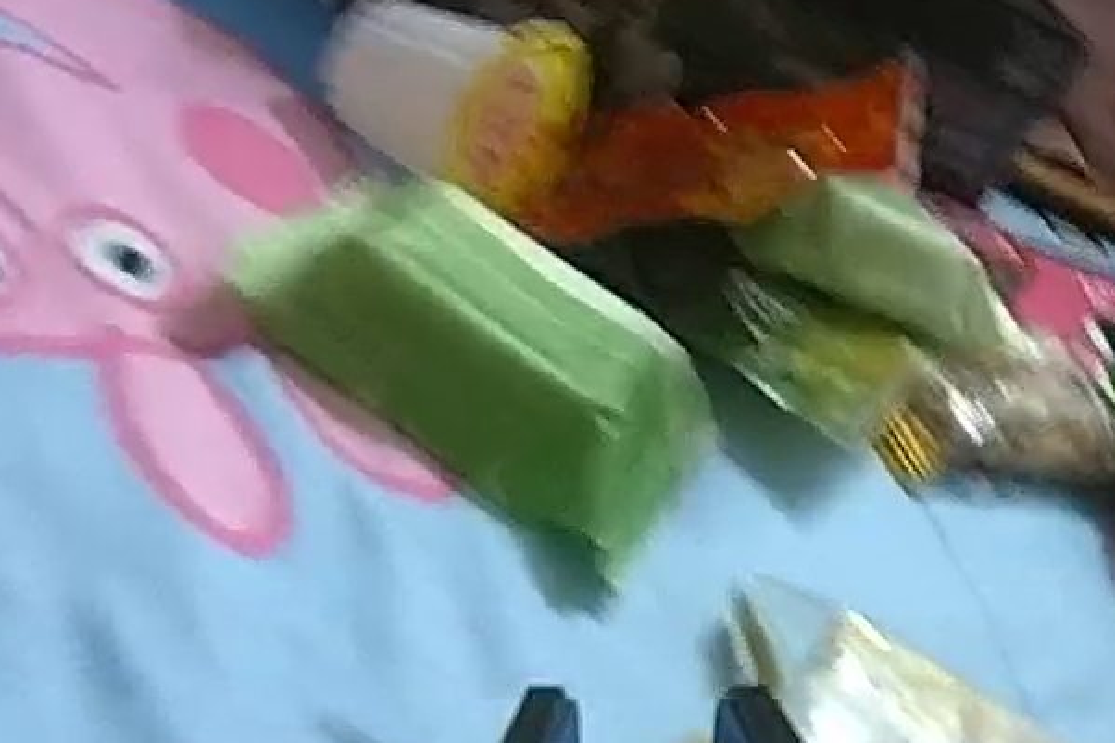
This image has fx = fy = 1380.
Need to know how long the green snack at 417,302 is before moving on.
8.0 cm
What distance separates the green snack at 417,302 from the camera?
22.2 cm
